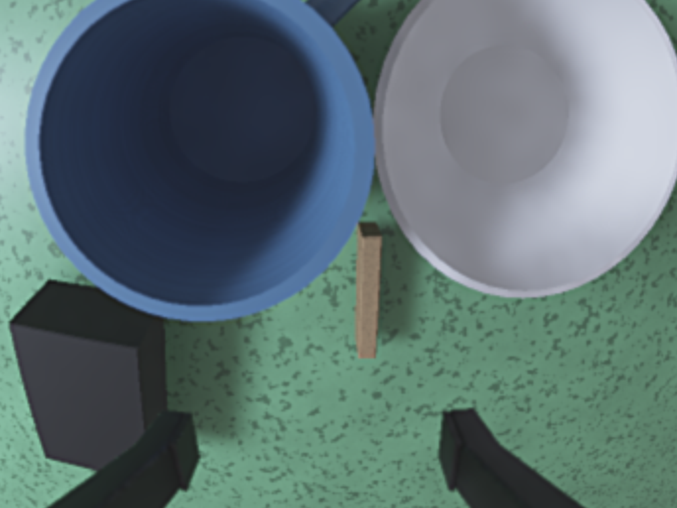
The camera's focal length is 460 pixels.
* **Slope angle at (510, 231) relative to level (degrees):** 51 degrees
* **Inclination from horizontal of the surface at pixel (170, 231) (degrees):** 86 degrees
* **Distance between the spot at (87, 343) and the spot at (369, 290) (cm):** 13.8 cm
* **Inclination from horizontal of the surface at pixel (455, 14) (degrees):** 54 degrees
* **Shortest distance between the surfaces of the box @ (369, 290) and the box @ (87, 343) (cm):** 10.4 cm
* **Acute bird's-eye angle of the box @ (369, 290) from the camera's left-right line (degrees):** 90 degrees
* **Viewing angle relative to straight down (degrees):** 24 degrees
